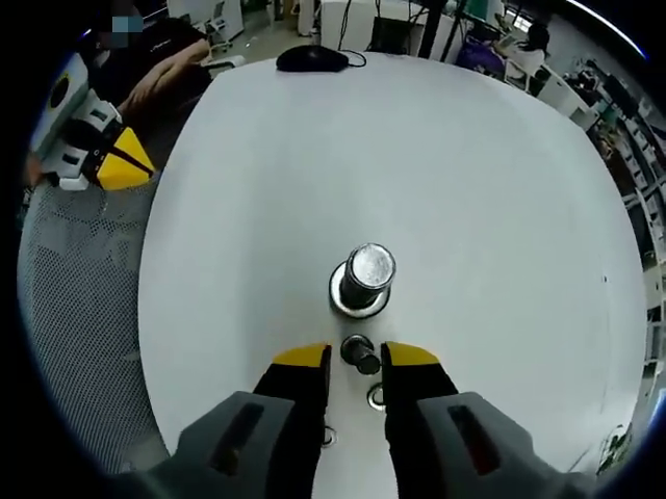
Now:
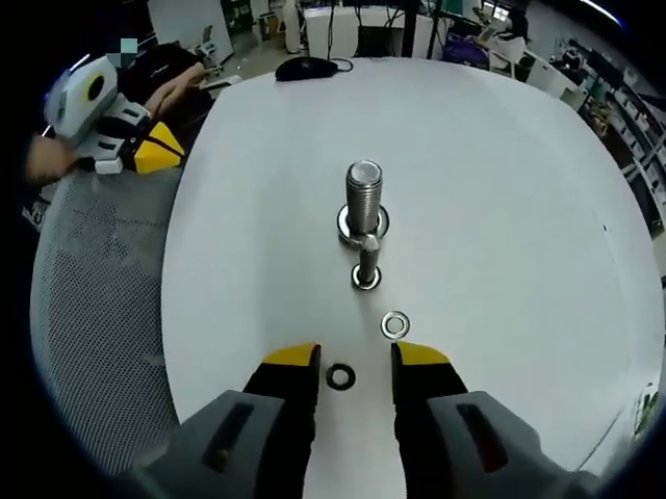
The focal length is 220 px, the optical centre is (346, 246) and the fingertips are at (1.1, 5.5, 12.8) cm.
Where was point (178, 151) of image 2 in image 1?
[146, 166]
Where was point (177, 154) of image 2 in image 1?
[145, 170]
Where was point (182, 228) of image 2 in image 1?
[162, 230]
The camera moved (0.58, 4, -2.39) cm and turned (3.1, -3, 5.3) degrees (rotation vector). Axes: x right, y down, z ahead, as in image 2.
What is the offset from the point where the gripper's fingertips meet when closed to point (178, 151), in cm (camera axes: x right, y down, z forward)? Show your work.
Same point in image 1: (146, 166)
Lens distortion: too large to triangulate
Estimated depth ≈ 14.9 cm
Right of the camera ≈ -16.0 cm
Down from the camera ≈ -9.1 cm
From the fingertips = (right, down, depth) - fingertips = (-16.0, -9.1, 14.9) - (1.1, 5.5, 12.8) = (-17.1, -14.6, 2.1) cm
Between the fingers? no
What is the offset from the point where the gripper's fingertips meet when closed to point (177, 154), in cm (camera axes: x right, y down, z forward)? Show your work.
Same point in image 1: (145, 170)
Lens distortion: too large to triangulate
Estimated depth ≈ 14.8 cm
Right of the camera ≈ -16.0 cm
Down from the camera ≈ -8.7 cm
From the fingertips = (right, down, depth) - fingertips = (-16.0, -8.7, 14.8) - (1.1, 5.5, 12.8) = (-17.1, -14.2, 2.0) cm
Between the fingers? no
